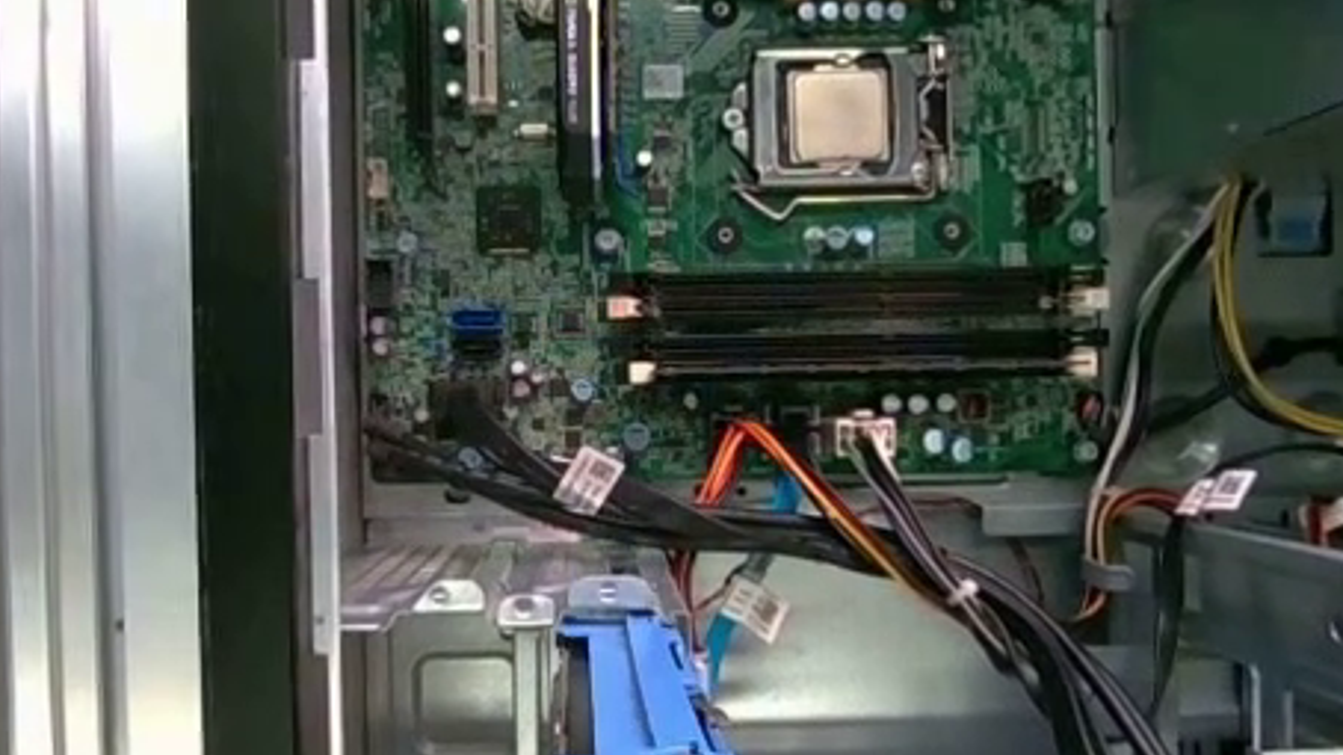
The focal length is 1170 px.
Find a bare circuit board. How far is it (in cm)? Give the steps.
Pixel: (844, 60)
Opposite edges: (365, 115), (1093, 115)
Size in the image = 1093 - 365 = 728 px
Actual size ≈ 24.2 cm
Depth = focal length × actual size / size in the image = 1170 × 24.2 / 728 = 38.9 cm
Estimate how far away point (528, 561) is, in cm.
32.6
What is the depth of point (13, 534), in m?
0.405
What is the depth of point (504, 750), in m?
0.402
